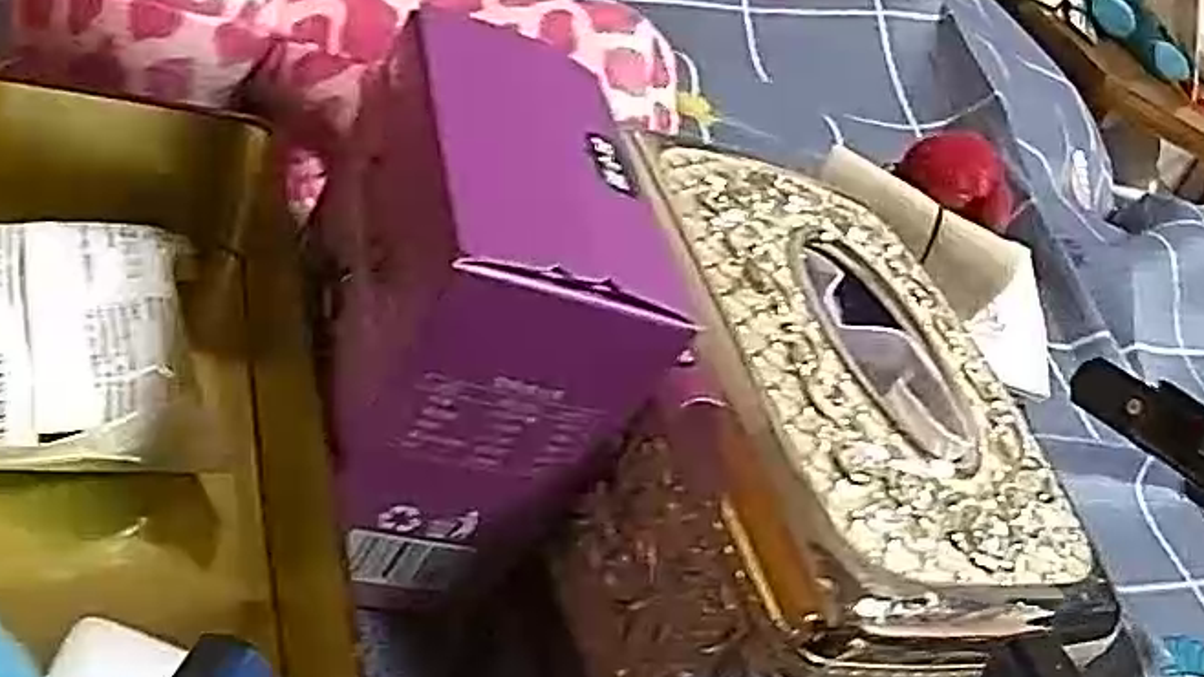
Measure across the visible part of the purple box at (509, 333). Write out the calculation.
Real size: about 13.3 cm
Opposite edges: (493, 24), (521, 549)
Apparent size = sqrt((521 - 493)^2 + (549 - 24)^2) = 526 px
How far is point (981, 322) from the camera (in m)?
0.54
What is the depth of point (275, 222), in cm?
31.2
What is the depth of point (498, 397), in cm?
23.8
